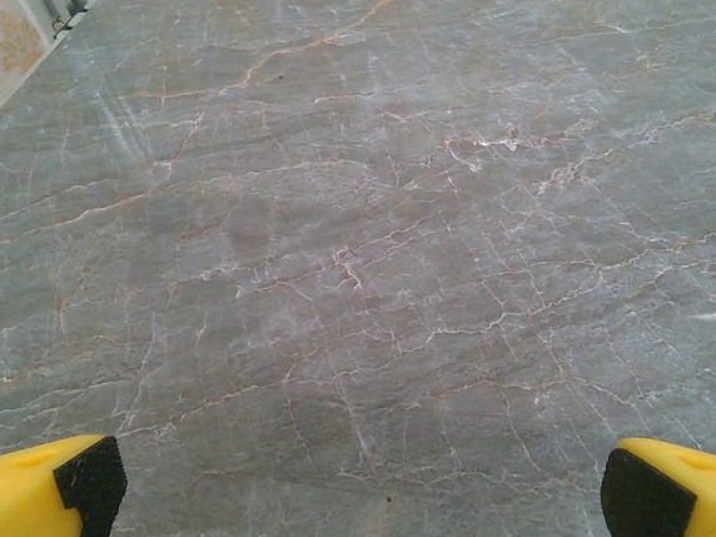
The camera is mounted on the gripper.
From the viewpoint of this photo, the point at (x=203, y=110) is 0.282 meters away.
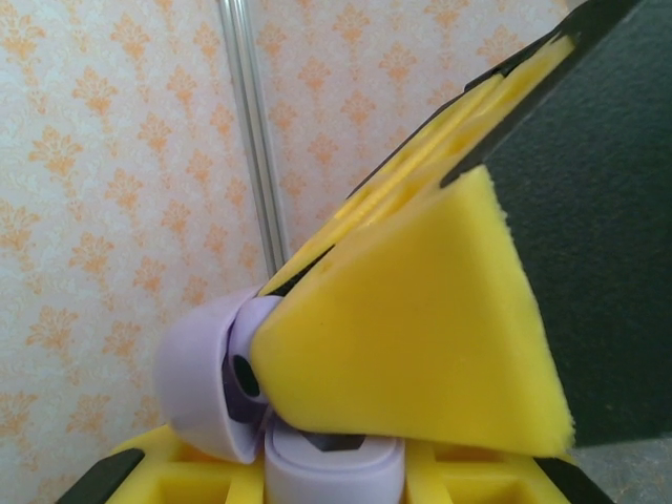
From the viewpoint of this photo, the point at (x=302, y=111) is 0.705 meters away.
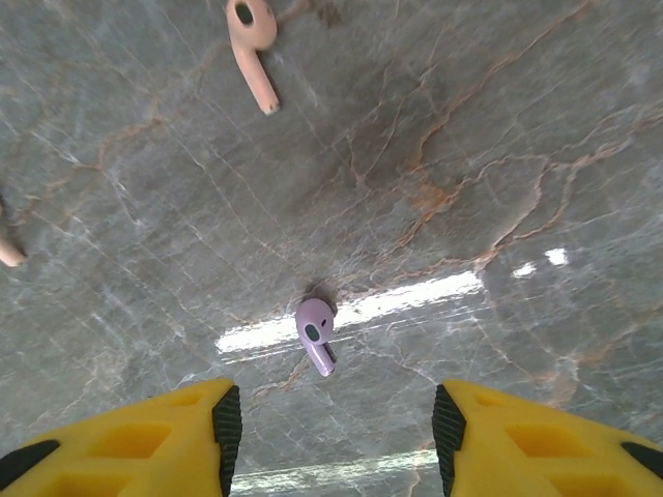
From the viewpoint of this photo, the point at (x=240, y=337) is 0.158 meters away.
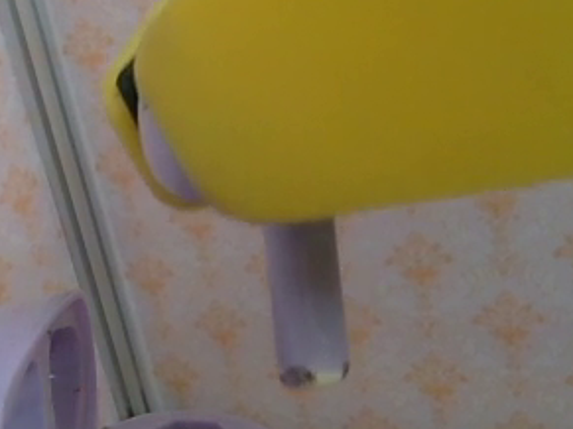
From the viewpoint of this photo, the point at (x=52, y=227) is 0.781 meters away.
